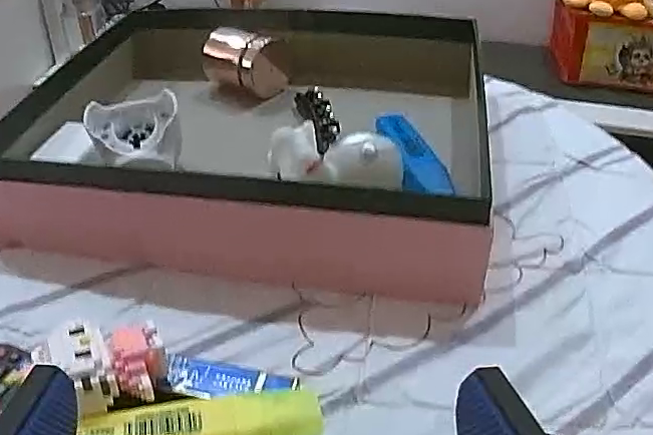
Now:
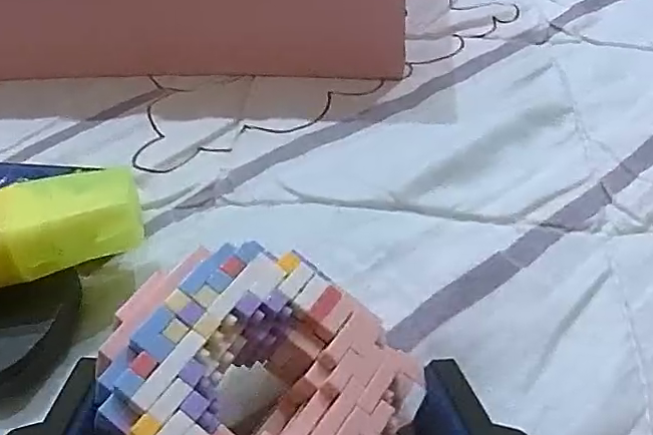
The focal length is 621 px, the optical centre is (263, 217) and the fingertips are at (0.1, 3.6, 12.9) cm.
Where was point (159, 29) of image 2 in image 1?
[305, 257]
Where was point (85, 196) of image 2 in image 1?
[288, 407]
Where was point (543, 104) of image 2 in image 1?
[574, 333]
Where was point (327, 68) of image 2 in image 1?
[427, 295]
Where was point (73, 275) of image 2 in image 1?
out of view
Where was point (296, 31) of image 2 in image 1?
[408, 271]
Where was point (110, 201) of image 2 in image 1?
[306, 414]
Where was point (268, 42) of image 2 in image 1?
[387, 275]
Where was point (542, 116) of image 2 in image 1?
[572, 343]
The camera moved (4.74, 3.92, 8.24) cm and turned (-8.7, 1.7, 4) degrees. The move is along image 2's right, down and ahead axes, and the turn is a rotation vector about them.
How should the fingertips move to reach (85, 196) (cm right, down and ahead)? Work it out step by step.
Match in image 1: (288, 407)
Lens distortion: small
Corrected for the turn = (288, 407) rotated by (8.7, -1.7, -4) degrees = (279, 306)
Disparity in x = 279 - 85 = 194 px
Pixels from centre = 279 - 263 = 16 px
Depth = (focal length * move right - pixels from centre * move ahead) / disparity = (621 * 4.74 - 16 * 8.24) / 194 = (2943.54 - 131.84) / 194 = 2811.7 / 194 = 14.5 cm
Right of the camera = (x - centre x) * depth / focal length = (85 - 263) * 14.5 / 621 = -4.2 cm
Down from the camera = (y - centre y) * depth / focal length = (196 - 217) * 14.5 / 621 = -0.5 cm
Offset = (right, down, depth) - fingertips = (-4.2, -0.5, 14.5) - (0.1, 3.6, 12.9) = (-4.3, -4.1, 1.6) cm
Would closing now pinch that exact spot? no
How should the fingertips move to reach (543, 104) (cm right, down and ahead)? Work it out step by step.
Match in image 1: (574, 333)
Lens distortion: too large to triangulate
Depth ~ 18.2 cm
Right of the camera ~ 9.0 cm
Down from the camera ~ -3.6 cm
Offset = (right, down, depth) - fingertips = (9.0, -3.6, 18.2) - (0.1, 3.6, 12.9) = (8.9, -7.2, 5.3) cm
Would closing now pinch that exact spot? no
